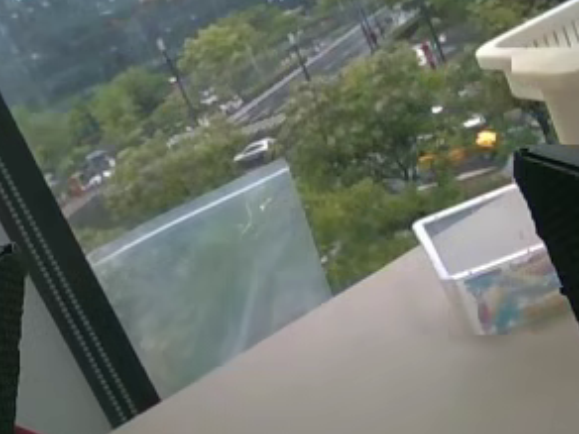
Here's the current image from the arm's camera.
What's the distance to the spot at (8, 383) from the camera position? 0.094 m
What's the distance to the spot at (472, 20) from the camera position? 0.987 m
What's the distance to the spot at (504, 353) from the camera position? 0.491 m
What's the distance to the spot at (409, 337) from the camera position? 0.536 m
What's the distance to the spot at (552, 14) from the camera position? 0.708 m
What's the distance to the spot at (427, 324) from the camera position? 0.548 m
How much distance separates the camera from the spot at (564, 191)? 0.096 m
